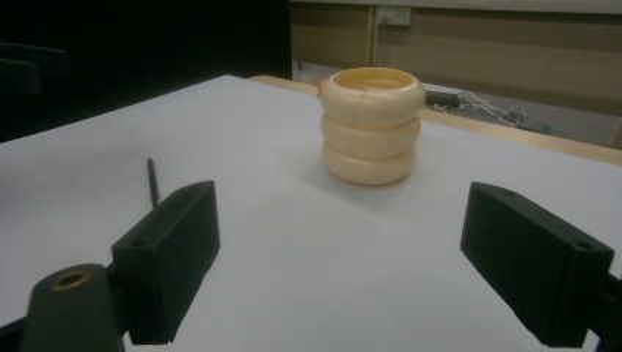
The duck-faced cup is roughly 98 millimeters across.
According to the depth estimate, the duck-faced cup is 292 millimeters from the camera.
